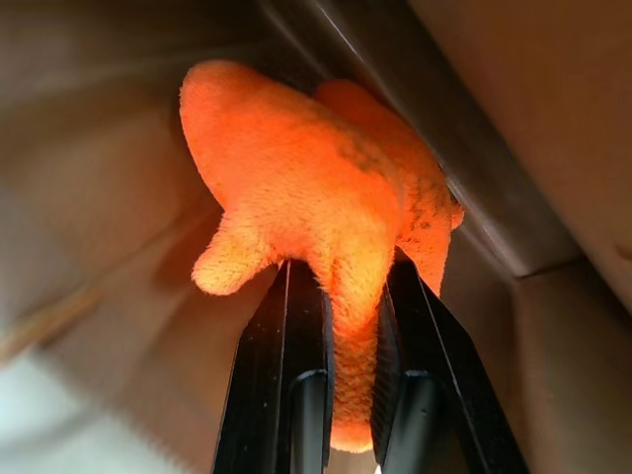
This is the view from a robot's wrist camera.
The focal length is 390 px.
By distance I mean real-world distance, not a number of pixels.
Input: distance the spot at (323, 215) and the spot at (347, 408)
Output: roughly 3.8 cm
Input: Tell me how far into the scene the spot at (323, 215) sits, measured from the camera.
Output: roughly 7.4 cm
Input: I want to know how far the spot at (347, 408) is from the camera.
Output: roughly 7.7 cm
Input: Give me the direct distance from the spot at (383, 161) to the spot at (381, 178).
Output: roughly 0.6 cm
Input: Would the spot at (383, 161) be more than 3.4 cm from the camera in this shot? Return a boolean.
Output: true
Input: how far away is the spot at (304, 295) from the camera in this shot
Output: roughly 7.0 cm
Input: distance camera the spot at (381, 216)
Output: roughly 7.5 cm
